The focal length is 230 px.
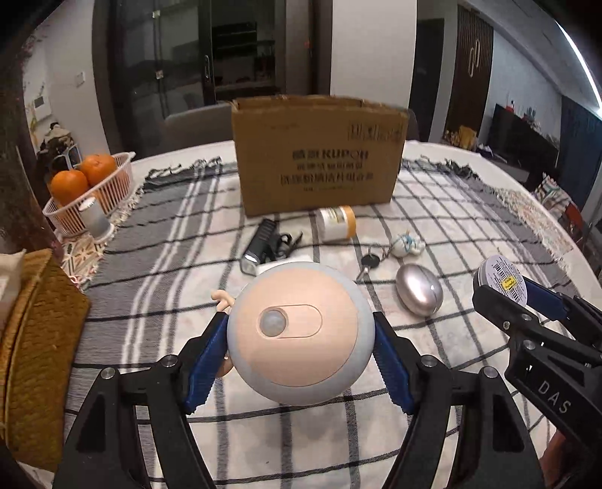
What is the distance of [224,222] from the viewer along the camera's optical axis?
317 mm

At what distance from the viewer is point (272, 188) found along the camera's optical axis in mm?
290

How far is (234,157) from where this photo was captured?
1.630 ft

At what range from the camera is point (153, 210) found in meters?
0.347

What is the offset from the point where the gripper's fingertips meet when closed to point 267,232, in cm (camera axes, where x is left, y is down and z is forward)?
(3.5, -6.1, 13.2)

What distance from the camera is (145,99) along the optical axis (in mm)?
1045

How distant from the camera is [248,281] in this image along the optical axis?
0.245m

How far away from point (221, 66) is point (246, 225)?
3.623m

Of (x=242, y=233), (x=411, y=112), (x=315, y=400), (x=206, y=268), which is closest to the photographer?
(x=315, y=400)

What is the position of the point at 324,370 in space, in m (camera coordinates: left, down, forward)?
(-0.010, 0.045, 0.083)

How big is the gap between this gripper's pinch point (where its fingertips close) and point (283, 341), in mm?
43

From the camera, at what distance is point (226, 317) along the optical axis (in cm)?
10.6

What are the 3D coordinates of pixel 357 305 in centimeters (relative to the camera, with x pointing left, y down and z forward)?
(-2.5, 2.1, 9.6)

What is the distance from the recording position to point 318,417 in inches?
5.87

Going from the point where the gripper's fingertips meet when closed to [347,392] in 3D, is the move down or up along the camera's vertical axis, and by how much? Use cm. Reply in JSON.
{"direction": "down", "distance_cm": 7.8}

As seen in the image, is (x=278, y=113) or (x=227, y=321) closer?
(x=227, y=321)

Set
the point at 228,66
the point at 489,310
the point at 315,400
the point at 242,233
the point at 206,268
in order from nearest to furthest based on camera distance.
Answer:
the point at 315,400, the point at 489,310, the point at 206,268, the point at 242,233, the point at 228,66

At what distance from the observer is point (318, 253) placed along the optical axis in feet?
0.902

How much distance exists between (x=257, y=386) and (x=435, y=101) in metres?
3.336

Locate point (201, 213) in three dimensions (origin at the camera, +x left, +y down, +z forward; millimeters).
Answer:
(151, -66, 335)

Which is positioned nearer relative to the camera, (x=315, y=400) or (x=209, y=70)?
(x=315, y=400)

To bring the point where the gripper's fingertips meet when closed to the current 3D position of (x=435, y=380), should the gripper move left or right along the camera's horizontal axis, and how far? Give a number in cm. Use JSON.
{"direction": "right", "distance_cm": 4.6}

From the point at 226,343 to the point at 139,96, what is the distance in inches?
70.56

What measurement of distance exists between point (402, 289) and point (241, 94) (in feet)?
11.021

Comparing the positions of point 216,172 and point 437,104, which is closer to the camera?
point 216,172

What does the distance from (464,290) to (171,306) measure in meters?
0.342

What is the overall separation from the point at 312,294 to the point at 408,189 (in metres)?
0.391
